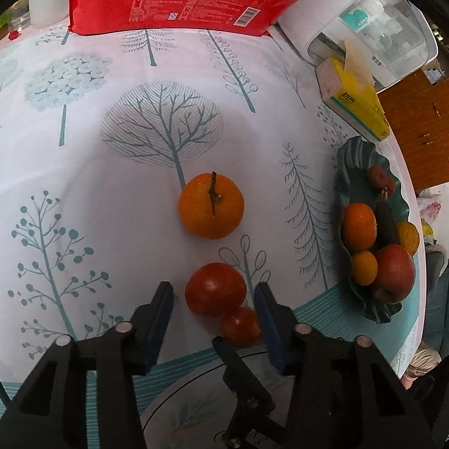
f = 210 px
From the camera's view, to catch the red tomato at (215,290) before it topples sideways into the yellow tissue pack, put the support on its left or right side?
Right.
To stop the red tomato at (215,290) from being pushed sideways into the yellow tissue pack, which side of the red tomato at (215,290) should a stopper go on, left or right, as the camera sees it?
Right.
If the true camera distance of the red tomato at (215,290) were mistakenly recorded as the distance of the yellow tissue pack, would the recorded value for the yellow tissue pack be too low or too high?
Too low.
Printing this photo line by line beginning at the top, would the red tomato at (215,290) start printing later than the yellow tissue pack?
Yes.
